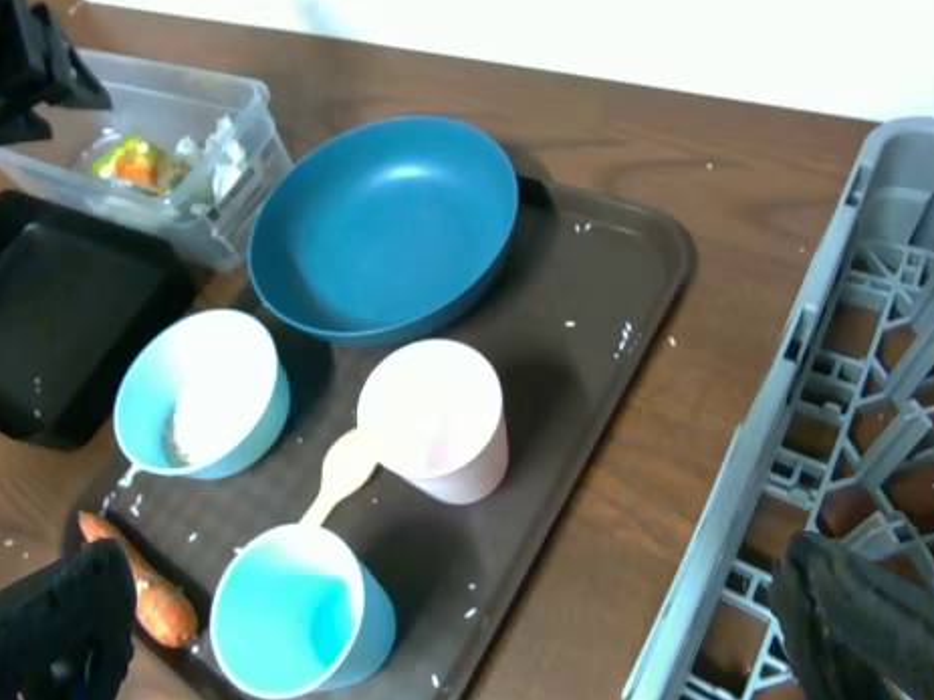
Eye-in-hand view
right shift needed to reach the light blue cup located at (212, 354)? nope
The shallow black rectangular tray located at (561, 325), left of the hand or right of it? right
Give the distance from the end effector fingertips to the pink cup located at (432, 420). 25.7 cm
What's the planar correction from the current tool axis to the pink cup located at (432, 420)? left 0.6 cm / down 10.7 cm
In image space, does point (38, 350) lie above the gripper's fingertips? yep
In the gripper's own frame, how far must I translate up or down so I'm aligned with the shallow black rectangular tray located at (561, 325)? down 9.4 cm
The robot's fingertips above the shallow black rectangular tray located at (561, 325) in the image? nope
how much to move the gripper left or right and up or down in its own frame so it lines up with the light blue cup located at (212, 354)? left 16.9 cm / down 12.7 cm
